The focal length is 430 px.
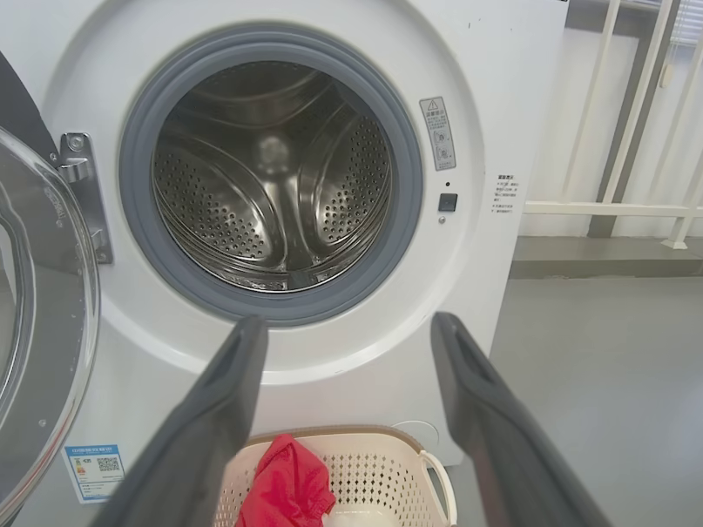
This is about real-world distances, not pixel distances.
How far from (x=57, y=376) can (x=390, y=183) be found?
14.57 inches

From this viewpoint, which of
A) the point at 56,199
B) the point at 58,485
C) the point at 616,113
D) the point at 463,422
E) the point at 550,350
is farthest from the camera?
the point at 616,113

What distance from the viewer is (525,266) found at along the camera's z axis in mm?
1472

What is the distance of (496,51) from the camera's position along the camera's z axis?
0.429 m

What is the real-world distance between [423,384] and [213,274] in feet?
1.032

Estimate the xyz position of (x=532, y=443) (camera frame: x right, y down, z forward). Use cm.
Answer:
(2.8, 2.8, 6.7)

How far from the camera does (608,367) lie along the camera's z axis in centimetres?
98.9

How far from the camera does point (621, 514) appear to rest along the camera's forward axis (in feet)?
2.085

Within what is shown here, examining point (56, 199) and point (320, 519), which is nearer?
point (56, 199)

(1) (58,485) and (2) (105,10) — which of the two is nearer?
(2) (105,10)

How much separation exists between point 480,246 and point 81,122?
0.446 metres

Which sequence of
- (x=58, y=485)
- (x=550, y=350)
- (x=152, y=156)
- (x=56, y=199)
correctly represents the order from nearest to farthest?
1. (x=56, y=199)
2. (x=152, y=156)
3. (x=58, y=485)
4. (x=550, y=350)

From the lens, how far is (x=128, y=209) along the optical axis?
1.439ft

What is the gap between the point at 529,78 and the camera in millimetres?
446

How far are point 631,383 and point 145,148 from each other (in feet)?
3.387

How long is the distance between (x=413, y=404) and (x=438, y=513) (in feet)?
0.452

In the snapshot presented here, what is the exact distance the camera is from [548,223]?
1652mm

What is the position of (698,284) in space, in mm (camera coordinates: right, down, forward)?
(1164, 71, 1427)

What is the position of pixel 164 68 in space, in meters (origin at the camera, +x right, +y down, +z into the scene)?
(-0.176, -0.184, 0.392)

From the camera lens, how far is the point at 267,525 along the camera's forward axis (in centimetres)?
47.5

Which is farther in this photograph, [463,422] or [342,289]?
[342,289]

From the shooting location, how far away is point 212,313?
0.513 meters

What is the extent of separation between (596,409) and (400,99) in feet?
2.460
